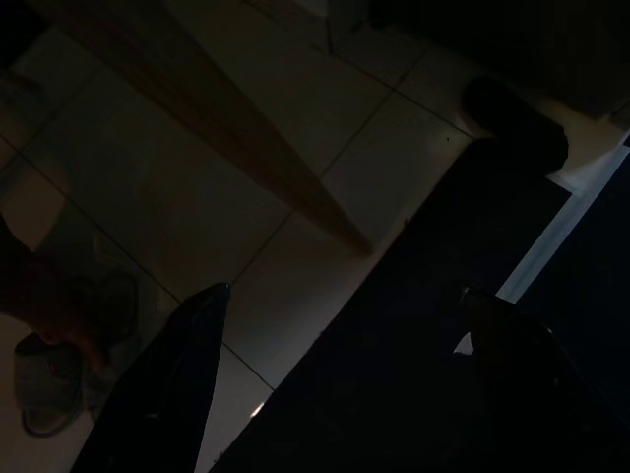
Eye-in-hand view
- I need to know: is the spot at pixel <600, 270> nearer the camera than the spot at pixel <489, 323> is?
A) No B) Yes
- A
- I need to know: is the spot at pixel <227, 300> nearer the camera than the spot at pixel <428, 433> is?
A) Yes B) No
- A
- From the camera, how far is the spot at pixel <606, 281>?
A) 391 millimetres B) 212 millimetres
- A
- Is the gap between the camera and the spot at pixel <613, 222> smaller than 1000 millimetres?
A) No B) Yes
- B
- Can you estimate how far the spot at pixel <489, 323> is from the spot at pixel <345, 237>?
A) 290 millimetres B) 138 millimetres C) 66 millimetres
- A
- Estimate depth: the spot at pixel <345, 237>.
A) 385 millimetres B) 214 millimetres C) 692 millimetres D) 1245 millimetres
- A
